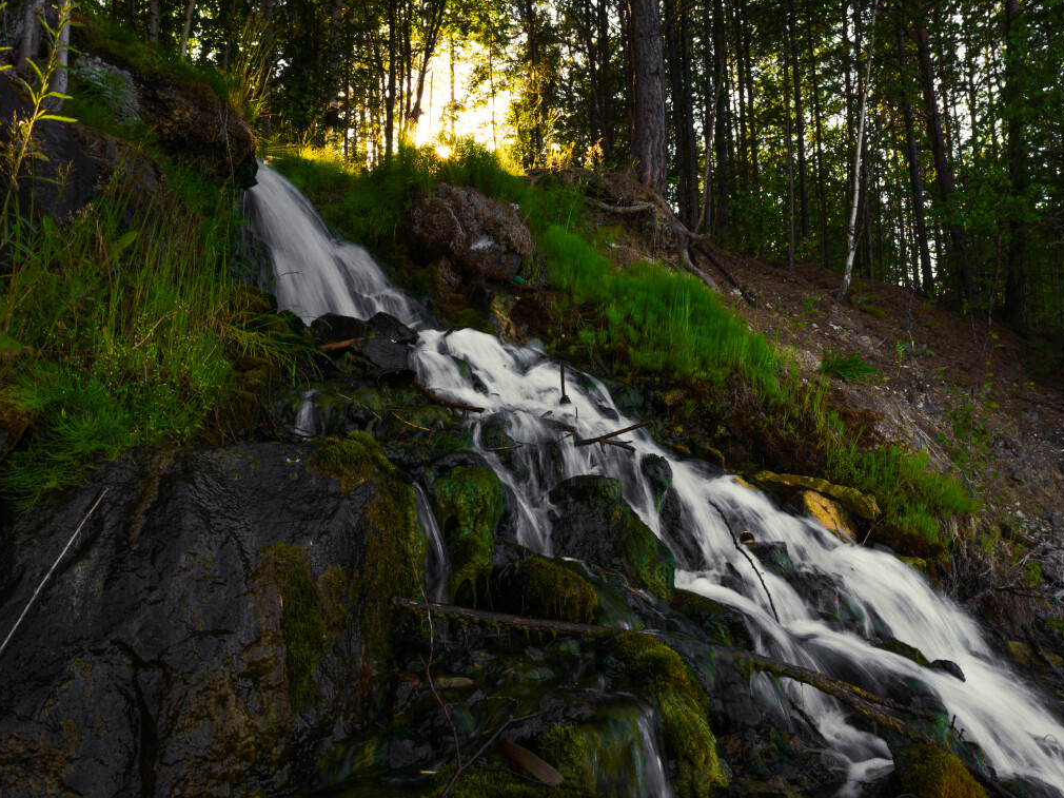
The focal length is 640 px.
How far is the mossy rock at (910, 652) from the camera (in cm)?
418.4
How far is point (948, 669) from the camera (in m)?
4.172
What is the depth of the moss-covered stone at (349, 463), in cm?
273.8
